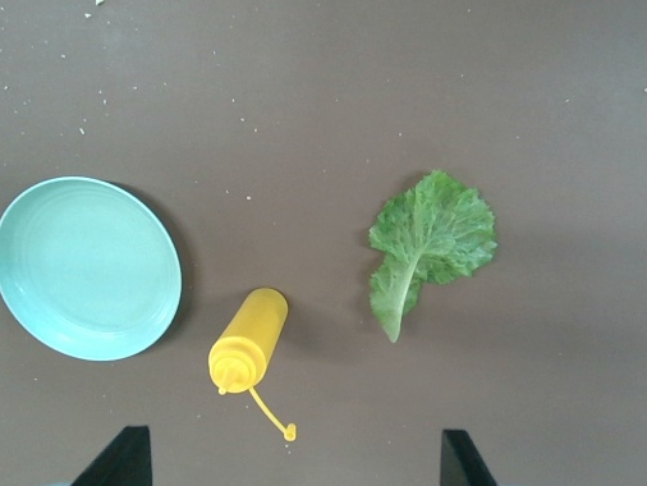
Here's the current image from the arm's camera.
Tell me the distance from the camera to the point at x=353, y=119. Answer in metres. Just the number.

0.481

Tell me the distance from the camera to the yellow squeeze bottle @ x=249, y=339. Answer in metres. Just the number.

0.404

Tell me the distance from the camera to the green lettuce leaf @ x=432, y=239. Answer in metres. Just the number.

0.484

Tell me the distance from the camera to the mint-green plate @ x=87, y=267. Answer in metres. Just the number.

0.531

